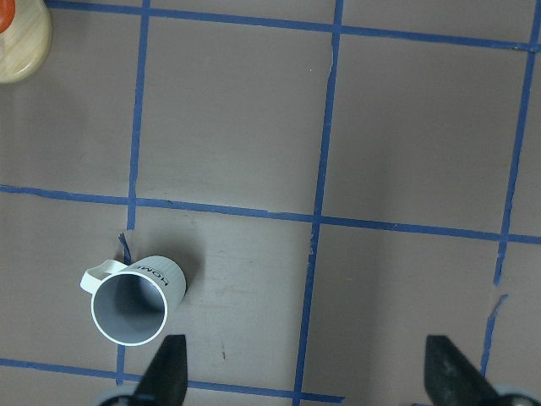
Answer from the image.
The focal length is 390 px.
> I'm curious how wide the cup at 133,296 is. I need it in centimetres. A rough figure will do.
11 cm wide.
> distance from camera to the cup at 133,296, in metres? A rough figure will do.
I'd say 0.51 m.
